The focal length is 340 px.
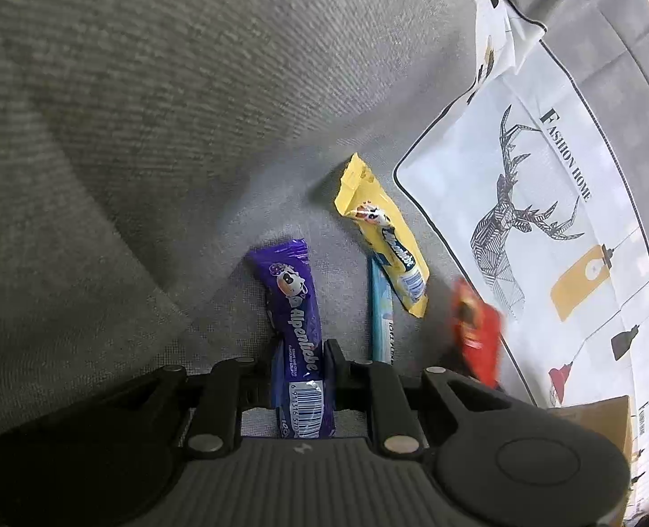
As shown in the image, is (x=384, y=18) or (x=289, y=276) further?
(x=289, y=276)

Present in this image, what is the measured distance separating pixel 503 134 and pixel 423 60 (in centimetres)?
30.5

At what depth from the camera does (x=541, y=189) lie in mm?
343

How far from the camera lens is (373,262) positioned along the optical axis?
0.739 feet

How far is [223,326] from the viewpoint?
160 mm

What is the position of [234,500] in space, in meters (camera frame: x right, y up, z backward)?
(-0.014, -0.039, -0.043)

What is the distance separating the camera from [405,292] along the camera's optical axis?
22.2 centimetres

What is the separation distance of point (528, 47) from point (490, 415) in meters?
0.412

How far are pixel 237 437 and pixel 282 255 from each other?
11.7 centimetres

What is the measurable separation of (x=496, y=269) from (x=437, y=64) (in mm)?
277

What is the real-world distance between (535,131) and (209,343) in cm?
41.1

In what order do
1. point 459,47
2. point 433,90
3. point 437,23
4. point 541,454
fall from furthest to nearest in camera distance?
point 433,90
point 459,47
point 437,23
point 541,454

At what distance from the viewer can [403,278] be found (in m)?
0.216

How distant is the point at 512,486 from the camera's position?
0.143ft

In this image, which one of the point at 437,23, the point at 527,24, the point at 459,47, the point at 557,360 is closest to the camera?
the point at 437,23

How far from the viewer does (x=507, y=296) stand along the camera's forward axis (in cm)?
33.3

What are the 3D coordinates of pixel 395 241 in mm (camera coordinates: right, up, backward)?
(43, 13, -202)

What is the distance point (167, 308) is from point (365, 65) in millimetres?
94

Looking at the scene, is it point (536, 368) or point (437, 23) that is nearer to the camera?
point (437, 23)

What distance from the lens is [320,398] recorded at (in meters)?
0.141

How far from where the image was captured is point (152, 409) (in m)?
0.066

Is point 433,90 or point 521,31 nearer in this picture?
point 433,90

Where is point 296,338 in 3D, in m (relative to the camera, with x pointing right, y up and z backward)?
(-0.012, -0.034, -0.149)
